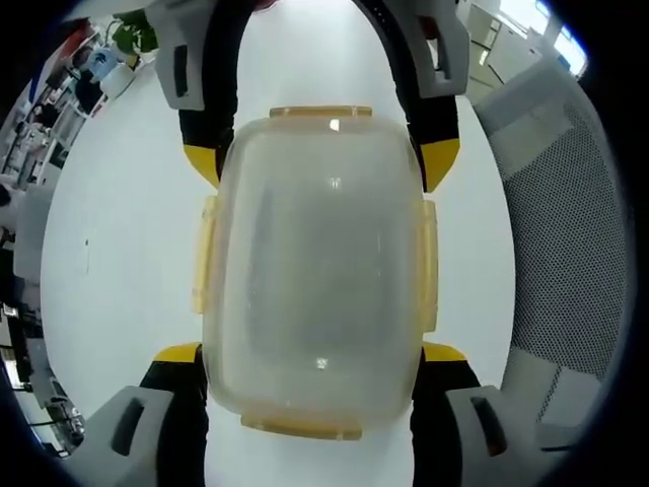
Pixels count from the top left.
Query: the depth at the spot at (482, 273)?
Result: 14.7 centimetres
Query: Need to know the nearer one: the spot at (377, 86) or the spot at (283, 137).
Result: the spot at (283, 137)
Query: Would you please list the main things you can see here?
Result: A translucent container with yellowish latches, grey and black gripper fingers with yellow parts, a white table, a grey mesh surface and a green plant are in view.
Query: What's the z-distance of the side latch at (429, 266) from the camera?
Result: 9.7 centimetres
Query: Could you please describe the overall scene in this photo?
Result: A translucent, rounded rectangular container with yellowish latches is held above a white table by grey and black gripper fingers with yellow parts. A grey mesh surface is on the right, and a cluttered room with a green plant is visible on the left. The view is a wide, fisheye-like one with dark corners.
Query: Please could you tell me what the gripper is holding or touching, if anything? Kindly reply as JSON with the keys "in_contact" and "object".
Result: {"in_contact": true, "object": "translucent container with yellowish latches"}
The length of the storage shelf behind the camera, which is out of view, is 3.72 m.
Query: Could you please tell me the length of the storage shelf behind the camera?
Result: It is 3.72 m.
